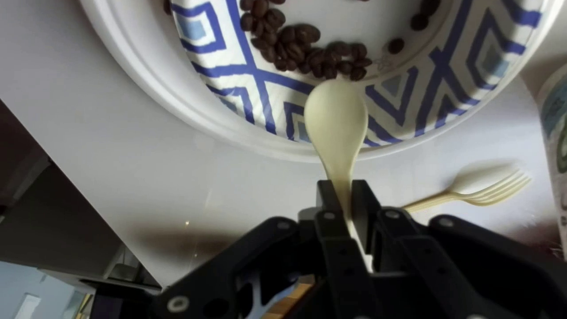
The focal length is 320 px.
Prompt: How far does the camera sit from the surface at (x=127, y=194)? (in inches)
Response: 16.6 inches or so.

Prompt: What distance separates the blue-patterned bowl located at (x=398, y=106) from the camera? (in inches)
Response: Maybe 6.9 inches.

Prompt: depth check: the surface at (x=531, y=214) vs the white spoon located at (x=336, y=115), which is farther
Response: The surface at (x=531, y=214) is more distant.

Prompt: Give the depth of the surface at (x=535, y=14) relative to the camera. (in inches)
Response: Close to 4.7 inches.

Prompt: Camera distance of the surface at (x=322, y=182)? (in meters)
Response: Close to 0.165 meters.

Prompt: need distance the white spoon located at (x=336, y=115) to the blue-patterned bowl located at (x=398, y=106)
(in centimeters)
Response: The distance is about 3.4 centimeters.

